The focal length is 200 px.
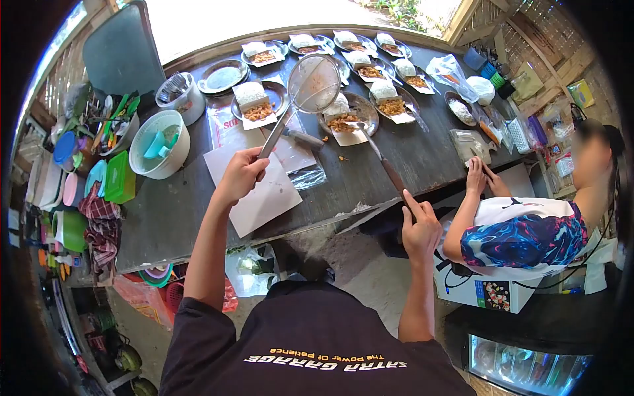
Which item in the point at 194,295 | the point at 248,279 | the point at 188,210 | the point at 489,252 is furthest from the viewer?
the point at 248,279

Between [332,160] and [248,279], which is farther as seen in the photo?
[248,279]

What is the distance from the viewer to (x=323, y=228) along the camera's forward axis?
1461 mm

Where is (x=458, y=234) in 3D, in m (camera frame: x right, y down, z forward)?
(0.386, 0.086, 0.468)

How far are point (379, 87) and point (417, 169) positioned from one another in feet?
1.019

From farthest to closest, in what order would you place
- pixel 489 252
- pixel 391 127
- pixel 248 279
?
pixel 248 279 → pixel 391 127 → pixel 489 252

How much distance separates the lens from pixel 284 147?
1.805ft

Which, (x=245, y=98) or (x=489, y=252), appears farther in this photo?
(x=245, y=98)

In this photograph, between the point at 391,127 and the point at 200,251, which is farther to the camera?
the point at 391,127

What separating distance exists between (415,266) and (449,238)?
0.646 feet

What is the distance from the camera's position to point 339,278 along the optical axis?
1.403m

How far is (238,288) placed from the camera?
994 millimetres

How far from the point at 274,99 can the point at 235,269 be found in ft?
2.760

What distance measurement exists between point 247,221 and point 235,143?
232mm

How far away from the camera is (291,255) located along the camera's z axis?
4.525 feet

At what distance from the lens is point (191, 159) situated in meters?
0.516

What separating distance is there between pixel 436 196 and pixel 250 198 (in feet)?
4.694

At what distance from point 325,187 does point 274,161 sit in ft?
0.511

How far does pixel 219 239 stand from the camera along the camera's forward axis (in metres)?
0.319

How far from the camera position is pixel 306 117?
0.580 meters

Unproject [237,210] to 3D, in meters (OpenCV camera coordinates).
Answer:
(-0.214, 0.018, 0.493)

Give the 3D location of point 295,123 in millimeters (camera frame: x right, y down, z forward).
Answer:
(-75, -240, 572)

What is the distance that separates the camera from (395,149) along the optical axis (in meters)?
0.584
